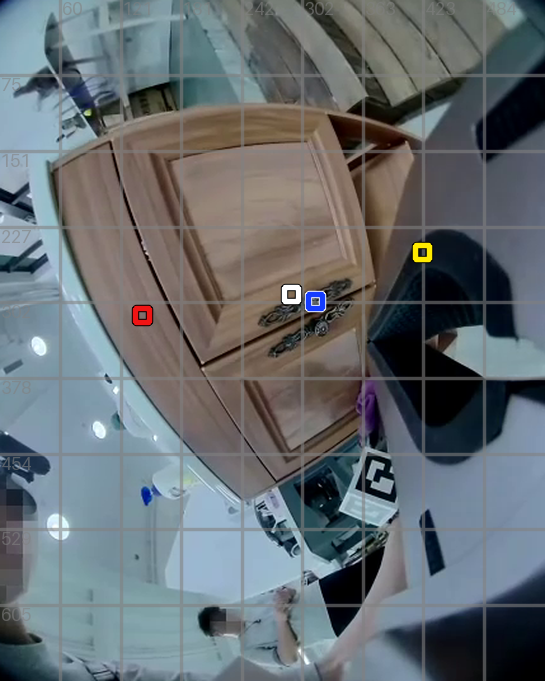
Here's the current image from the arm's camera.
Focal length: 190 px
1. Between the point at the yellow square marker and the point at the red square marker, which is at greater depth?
point at the red square marker
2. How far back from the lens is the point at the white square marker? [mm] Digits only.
231
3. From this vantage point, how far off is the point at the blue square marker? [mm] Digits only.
238
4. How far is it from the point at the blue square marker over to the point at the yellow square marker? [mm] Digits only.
186
